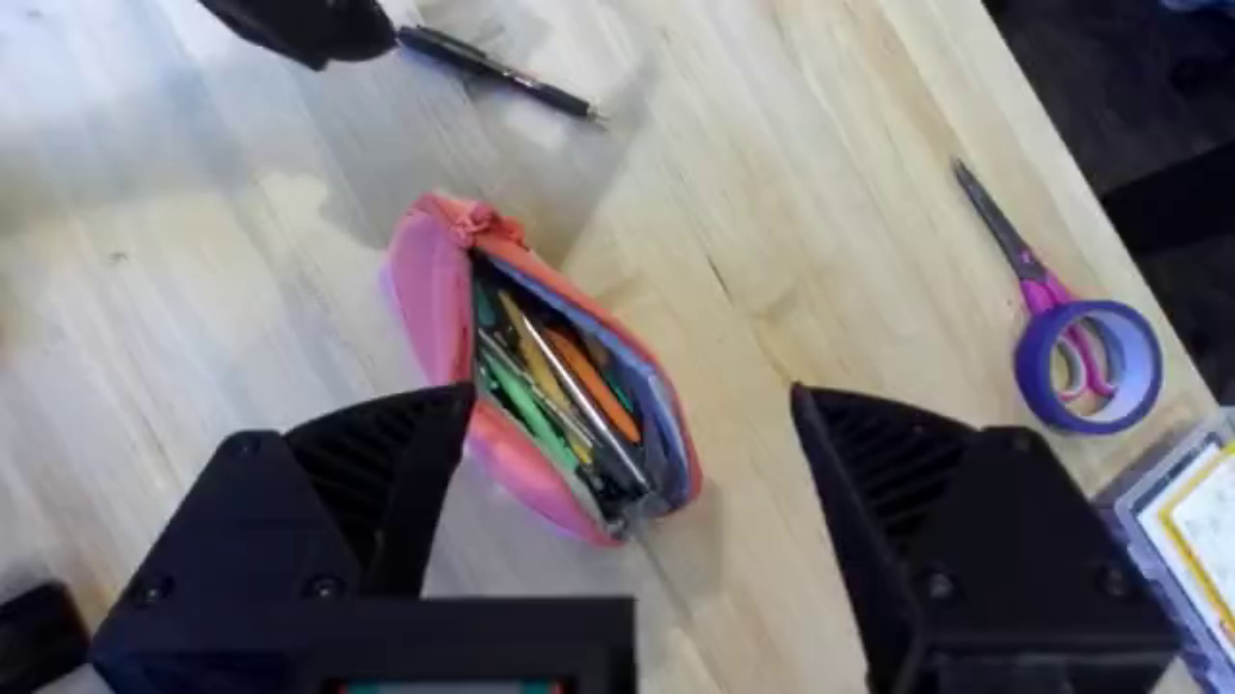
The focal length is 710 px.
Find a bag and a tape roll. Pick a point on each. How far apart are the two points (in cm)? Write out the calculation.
Bag: pixel (512, 334), depth: about 40.3 cm
Tape roll: pixel (1133, 353), depth: about 51.1 cm
Offset in the image plane: about 43.3 cm
Depth offset = 51.1 - 40.3 = 10.8 cm
Distance = sqrt(offset in the image plane^2 + depth offset^2) = sqrt(43.3^2 + 10.8^2) = 44.6 cm
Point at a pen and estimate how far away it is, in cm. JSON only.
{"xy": [435, 45], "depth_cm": 44.4}
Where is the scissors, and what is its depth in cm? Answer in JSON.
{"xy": [1044, 292], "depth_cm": 52.2}
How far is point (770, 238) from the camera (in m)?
0.49
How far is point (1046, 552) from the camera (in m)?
0.11
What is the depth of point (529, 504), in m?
0.37
